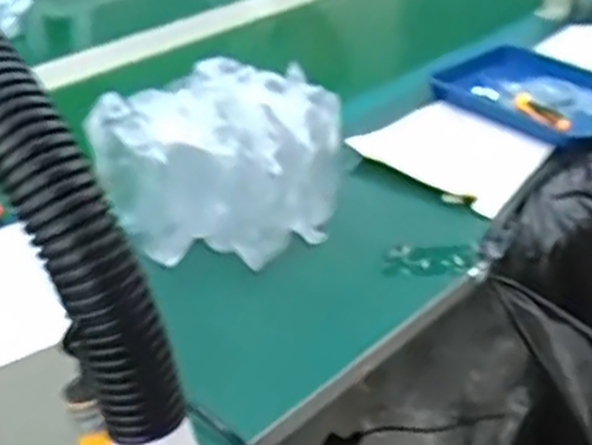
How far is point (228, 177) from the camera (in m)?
0.66
